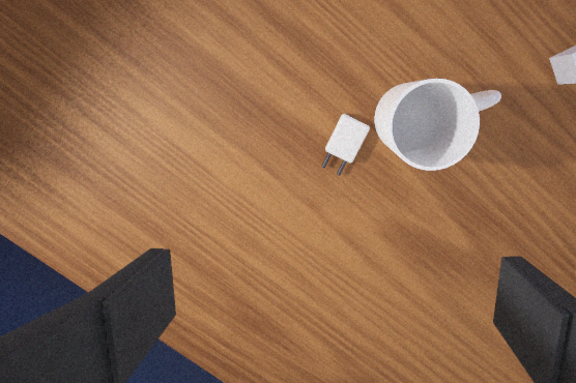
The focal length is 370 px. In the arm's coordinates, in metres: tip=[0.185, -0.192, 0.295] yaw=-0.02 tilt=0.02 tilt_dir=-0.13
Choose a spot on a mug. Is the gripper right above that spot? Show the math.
Mug: at (431, 121)
Where the gripper would land: (331, 152)
Gap right in the picture ≈ 0.109 m
Gap up in the picture ≈ 0.034 m
Picture right, in the arm's axes = (cos(yaw), sin(yaw)) = (cos(-0.02), sin(-0.02)) = (1.000, -0.020)
Picture up, in the arm's axes = (-sin(yaw), cos(yaw)) = (0.020, 1.000)
Move = gap right × picture right + gap up × picture up = 0.109 × (1.000, -0.020) + 0.034 × (0.020, 1.000) = (0.110, 0.032) m
Goal = tip + move = (0.185, -0.192) + (0.110, 0.032) = (0.295, -0.160) m
Length of the move = √(0.110² + 0.032²) = 0.115 m
Lined up (within 0.02 m)? 0.115 ≥ 0.02, so no
